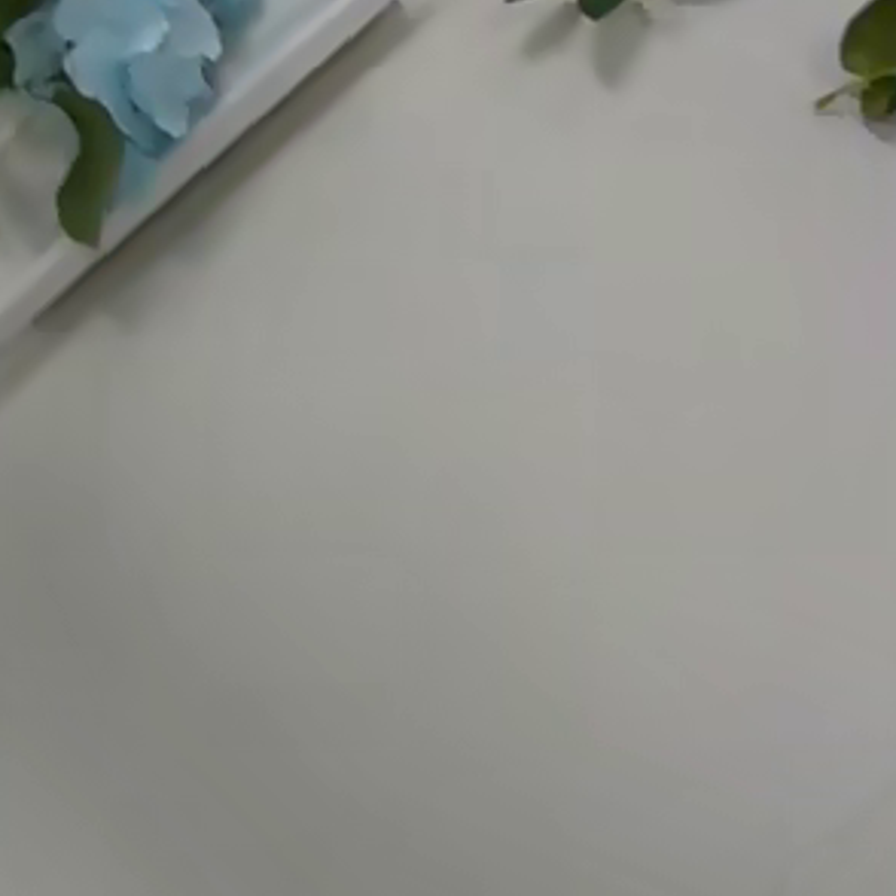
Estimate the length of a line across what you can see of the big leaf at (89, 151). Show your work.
Actual size ≈ 8.3 cm
Endpoints: (87, 97), (94, 243)
Size in the image = sqrt((94 - 87)^2 + (243 - 97)^2) = 146 px
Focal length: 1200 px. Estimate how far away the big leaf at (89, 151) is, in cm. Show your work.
Depth = focal length * actual size / size in the image = 1200 * 8.3 / 146 = 68.2 cm
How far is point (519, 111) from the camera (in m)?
0.636
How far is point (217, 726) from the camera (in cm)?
52.6
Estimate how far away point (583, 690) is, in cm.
45.3
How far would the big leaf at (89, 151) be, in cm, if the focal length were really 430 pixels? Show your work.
Depth = focal length * actual size / size in the image = 430 * 8.3 / 146 = 24.4 cm
